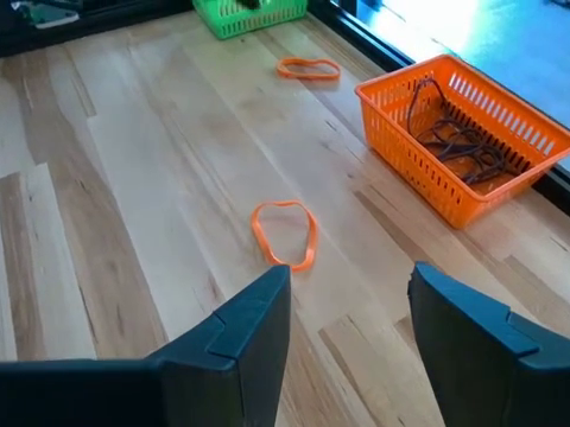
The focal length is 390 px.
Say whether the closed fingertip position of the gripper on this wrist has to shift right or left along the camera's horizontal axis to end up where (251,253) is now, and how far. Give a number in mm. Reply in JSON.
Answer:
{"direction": "left", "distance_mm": 45}

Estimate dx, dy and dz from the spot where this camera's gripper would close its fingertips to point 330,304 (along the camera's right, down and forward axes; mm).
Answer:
(12, 45, 162)

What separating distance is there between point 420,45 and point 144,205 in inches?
85.18

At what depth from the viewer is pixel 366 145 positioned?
0.366 metres

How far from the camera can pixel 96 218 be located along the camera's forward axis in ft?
1.086

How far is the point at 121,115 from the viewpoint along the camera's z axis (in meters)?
0.414

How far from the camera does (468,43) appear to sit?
2.069 metres

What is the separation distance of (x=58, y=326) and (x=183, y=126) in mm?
213

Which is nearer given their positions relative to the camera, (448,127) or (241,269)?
(241,269)

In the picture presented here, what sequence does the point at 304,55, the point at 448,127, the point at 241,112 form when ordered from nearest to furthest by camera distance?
the point at 448,127, the point at 241,112, the point at 304,55

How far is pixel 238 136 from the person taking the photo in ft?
1.259

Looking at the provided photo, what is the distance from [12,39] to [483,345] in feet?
1.979

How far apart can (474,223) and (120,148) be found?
33.0cm

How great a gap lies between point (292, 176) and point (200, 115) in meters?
0.131

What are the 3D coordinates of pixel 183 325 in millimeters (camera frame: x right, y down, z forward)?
(-68, 76, 269)

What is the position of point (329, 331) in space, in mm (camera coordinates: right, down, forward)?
(30, 79, 258)

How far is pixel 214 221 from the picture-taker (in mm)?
322

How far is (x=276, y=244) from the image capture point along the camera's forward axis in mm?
303

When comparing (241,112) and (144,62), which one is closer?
(241,112)

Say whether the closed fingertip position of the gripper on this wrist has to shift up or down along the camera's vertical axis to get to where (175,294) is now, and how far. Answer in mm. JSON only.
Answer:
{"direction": "down", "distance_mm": 40}

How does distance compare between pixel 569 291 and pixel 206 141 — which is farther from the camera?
pixel 206 141

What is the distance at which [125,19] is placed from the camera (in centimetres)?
53.1

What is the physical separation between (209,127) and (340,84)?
152mm

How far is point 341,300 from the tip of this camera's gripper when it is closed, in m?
0.170

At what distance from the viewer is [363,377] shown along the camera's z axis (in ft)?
0.781

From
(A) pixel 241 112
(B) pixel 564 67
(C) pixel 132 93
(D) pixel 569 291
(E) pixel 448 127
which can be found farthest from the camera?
(B) pixel 564 67

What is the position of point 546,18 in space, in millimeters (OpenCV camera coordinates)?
(1588, -1189, 2189)
